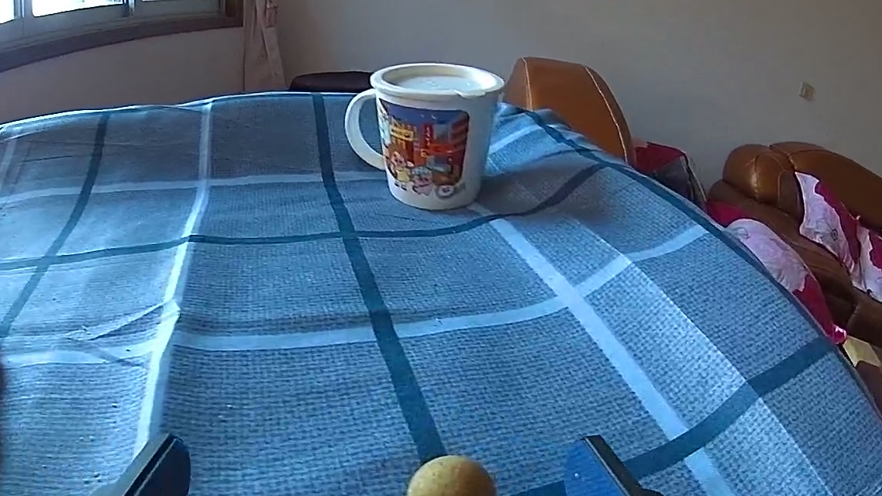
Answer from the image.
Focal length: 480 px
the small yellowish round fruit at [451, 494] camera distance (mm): 132
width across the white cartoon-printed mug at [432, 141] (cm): 8
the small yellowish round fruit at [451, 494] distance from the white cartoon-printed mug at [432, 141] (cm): 25
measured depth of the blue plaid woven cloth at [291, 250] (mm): 287
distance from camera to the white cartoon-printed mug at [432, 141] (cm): 31
